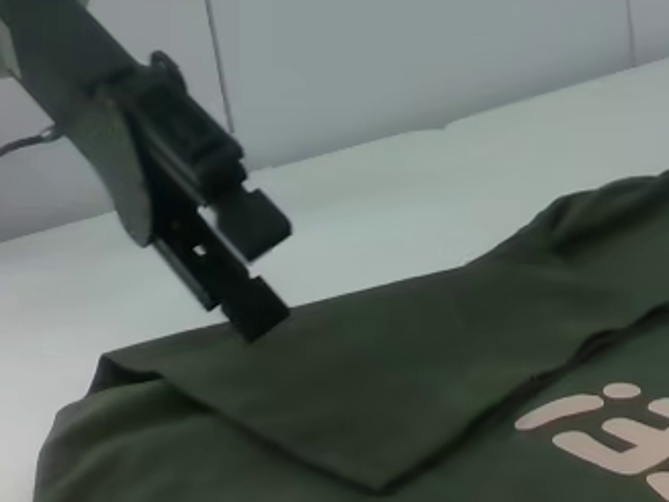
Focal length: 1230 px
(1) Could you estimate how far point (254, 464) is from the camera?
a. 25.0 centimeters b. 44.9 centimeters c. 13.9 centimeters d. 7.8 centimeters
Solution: b
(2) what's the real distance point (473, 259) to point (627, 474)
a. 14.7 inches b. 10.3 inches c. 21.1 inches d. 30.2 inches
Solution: b
